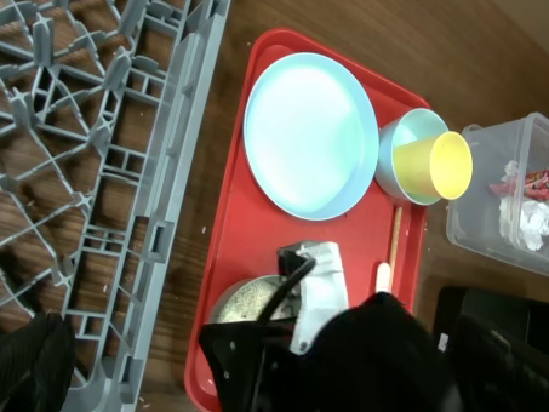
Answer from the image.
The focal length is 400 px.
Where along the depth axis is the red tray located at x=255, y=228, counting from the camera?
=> 422 mm
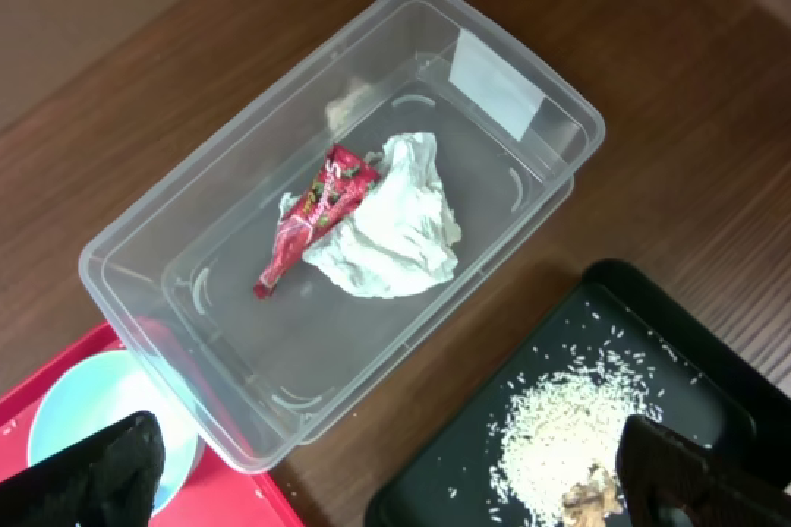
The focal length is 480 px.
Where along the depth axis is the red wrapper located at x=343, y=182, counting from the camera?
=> 380 mm
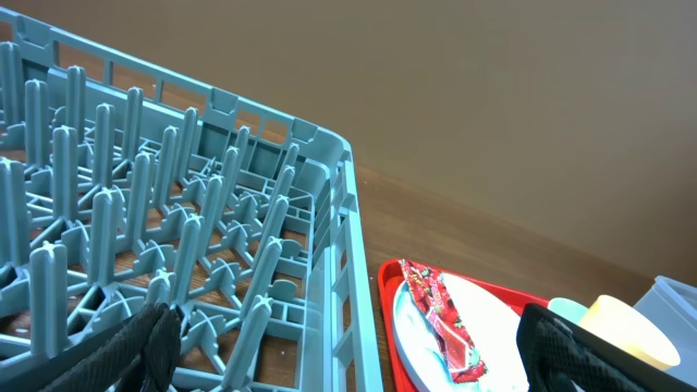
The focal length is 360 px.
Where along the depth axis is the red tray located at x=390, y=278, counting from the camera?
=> 395 mm
